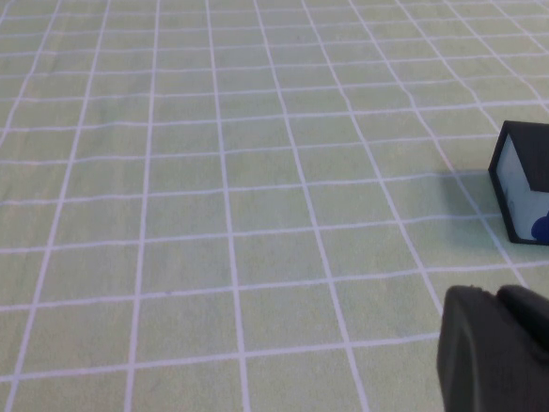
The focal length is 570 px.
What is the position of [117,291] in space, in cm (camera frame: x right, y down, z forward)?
(-7.8, 4.2, 28.0)

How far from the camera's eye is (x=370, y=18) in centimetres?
54.5

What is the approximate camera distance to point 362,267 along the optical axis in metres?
0.294

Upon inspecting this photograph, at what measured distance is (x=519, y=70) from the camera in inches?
18.41

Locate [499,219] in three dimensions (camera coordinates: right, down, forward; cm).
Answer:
(12.8, 0.8, 32.5)

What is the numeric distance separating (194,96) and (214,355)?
233mm

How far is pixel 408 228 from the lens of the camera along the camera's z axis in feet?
1.045

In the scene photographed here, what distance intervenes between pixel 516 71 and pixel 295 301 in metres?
0.306

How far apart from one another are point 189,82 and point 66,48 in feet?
0.404

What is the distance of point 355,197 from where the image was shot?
1.111ft

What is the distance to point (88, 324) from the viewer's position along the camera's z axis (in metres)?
0.264

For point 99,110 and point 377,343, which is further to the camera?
point 99,110

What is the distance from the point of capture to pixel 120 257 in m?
0.297

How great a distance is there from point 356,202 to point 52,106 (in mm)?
234

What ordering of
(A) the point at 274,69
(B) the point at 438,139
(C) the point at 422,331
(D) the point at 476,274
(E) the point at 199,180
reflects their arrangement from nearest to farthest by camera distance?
1. (C) the point at 422,331
2. (D) the point at 476,274
3. (E) the point at 199,180
4. (B) the point at 438,139
5. (A) the point at 274,69

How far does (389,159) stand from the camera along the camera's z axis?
0.369 meters

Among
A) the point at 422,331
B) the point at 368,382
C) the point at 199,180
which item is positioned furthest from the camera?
the point at 199,180

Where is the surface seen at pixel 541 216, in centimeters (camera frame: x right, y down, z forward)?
(13.9, 0.6, 29.8)

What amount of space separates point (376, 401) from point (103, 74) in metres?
0.335

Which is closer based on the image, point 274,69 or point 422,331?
point 422,331

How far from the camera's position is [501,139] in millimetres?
341

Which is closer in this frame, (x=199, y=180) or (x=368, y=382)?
(x=368, y=382)
